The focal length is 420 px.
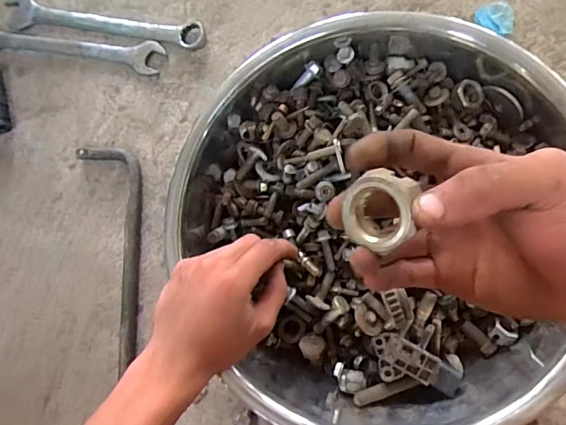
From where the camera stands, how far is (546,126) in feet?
1.176

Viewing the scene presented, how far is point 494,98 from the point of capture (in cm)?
38.1

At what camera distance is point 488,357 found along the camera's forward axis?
37.8cm

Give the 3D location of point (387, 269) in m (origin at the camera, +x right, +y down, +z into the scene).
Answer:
(0.057, 0.031, 0.232)

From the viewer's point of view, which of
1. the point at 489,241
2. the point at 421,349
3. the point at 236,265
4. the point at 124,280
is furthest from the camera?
the point at 124,280

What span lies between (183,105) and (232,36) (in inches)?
4.09

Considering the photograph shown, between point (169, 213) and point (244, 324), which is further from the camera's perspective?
point (169, 213)

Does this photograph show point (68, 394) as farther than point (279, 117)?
Yes

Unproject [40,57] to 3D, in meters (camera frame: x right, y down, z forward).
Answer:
(-0.299, -0.190, 0.523)

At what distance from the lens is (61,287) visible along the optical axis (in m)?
0.482

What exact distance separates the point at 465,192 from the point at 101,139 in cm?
44.3

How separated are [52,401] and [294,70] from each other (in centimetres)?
44.2

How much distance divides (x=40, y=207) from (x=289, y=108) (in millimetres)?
318

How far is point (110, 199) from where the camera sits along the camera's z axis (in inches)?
19.52

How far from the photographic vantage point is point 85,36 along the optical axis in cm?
52.5

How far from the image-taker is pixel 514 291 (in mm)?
211

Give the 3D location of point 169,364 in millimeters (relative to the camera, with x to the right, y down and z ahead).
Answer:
(-79, 106, 295)

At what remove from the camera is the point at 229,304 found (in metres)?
0.296

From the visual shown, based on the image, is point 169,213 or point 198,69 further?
point 198,69

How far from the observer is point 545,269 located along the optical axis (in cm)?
19.2

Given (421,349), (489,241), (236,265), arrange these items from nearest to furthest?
(489,241) → (236,265) → (421,349)

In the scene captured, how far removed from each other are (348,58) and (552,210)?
0.839 ft

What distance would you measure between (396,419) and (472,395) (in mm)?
67
